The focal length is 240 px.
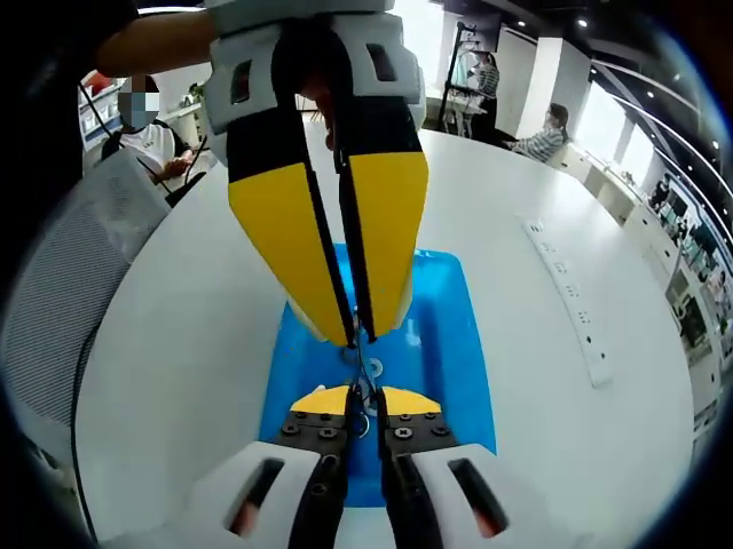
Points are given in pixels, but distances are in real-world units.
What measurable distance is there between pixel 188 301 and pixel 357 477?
0.704ft

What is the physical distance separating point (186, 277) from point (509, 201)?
1.642 ft

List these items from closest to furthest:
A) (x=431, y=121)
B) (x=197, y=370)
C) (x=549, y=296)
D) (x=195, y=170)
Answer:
(x=197, y=370) → (x=549, y=296) → (x=195, y=170) → (x=431, y=121)

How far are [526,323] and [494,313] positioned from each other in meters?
0.041

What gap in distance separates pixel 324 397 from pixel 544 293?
0.894ft

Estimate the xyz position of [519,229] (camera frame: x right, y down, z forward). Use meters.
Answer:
(0.233, -0.077, 0.315)

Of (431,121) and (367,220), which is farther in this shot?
(431,121)

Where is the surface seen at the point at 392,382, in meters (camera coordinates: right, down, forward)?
(0.018, 0.075, 0.163)

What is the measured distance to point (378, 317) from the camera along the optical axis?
0.060 meters

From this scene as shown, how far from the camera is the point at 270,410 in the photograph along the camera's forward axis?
0.339 feet

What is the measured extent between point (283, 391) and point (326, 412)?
0.053m

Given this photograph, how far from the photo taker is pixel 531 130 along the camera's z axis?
2.593 m

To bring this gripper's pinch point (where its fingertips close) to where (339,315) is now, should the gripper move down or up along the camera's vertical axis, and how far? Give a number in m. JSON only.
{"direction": "up", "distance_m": 0.053}

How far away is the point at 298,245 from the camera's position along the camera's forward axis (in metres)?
0.055

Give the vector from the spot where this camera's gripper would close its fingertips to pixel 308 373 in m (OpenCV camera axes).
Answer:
(-0.047, 0.007, 0.038)

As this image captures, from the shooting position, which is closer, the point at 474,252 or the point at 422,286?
the point at 422,286

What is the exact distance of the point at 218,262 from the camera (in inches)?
8.92

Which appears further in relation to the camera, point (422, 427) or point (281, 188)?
point (422, 427)

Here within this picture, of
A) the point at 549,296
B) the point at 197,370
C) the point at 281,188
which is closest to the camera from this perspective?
the point at 281,188

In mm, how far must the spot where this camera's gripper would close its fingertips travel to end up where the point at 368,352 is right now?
50

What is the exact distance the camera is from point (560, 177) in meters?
0.582

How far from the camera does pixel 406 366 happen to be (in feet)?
0.565

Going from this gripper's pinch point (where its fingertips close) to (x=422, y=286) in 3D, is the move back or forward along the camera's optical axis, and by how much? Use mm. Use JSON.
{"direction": "forward", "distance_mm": 76}

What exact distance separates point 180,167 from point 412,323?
3.242 ft

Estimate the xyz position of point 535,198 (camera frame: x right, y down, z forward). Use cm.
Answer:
(35.8, -17.4, 40.7)

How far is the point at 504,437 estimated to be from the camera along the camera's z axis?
136 millimetres

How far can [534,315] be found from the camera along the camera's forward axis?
21.3cm
